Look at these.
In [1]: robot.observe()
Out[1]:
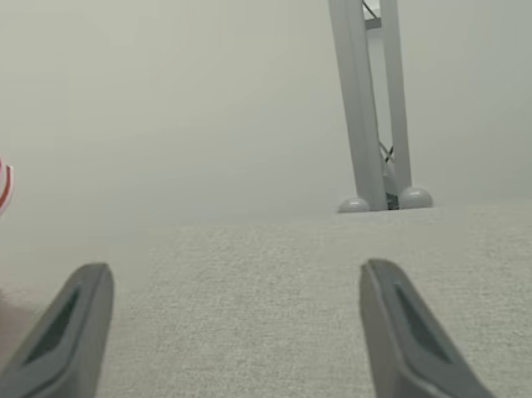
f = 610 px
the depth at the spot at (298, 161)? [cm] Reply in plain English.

From the look of it, the spot at (298, 161) is 74.1 cm from the camera.

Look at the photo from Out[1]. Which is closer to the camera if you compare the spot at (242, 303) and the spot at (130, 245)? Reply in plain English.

Of the two, the spot at (242, 303) and the spot at (130, 245), the one nearest the camera is the spot at (242, 303).

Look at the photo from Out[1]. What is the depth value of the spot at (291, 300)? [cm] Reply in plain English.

In camera coordinates, the spot at (291, 300) has a depth of 34.1 cm.

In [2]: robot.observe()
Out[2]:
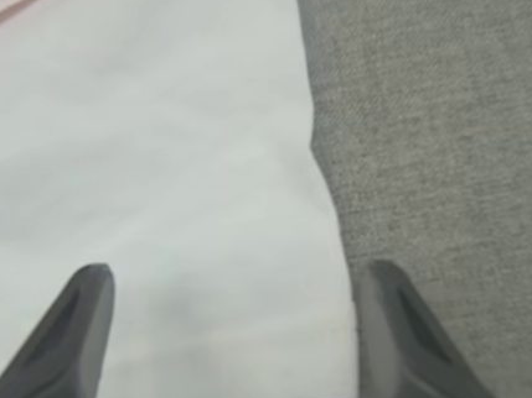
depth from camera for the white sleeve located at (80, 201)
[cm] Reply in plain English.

In camera coordinates, the white sleeve located at (80, 201) has a depth of 11.8 cm.

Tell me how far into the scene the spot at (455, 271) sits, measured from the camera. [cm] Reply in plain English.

In camera coordinates, the spot at (455, 271) has a depth of 11.3 cm.

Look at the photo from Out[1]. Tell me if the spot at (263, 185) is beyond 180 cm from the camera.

No

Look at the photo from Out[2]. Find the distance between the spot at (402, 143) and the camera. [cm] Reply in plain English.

The spot at (402, 143) is at a depth of 12.0 cm.

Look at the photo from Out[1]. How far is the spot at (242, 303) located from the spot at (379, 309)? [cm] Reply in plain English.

Straight-line distance, the spot at (242, 303) to the spot at (379, 309): 25.9 cm.

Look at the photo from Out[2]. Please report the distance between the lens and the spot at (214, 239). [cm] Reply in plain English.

The spot at (214, 239) appears at a camera distance of 11.4 cm.

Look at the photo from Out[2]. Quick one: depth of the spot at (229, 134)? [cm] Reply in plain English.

The z-distance from the camera to the spot at (229, 134) is 11.7 cm.

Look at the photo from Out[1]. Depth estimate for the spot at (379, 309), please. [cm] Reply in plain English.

The range from the camera to the spot at (379, 309) is 9.4 cm.

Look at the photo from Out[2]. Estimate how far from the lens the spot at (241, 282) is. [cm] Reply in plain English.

The depth of the spot at (241, 282) is 11.3 cm.

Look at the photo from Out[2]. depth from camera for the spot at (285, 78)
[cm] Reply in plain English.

The spot at (285, 78) sits 11.8 cm from the camera.

